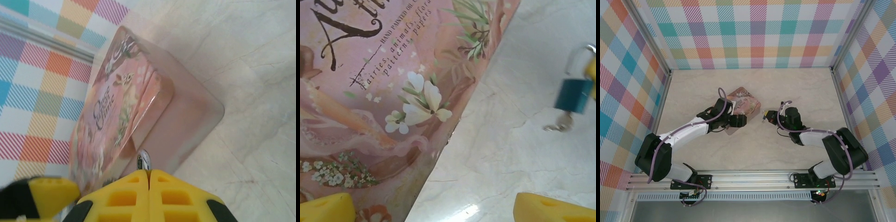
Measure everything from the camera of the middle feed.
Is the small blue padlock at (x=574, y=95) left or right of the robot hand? right
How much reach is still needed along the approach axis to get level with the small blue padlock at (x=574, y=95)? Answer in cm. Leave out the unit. 7.8
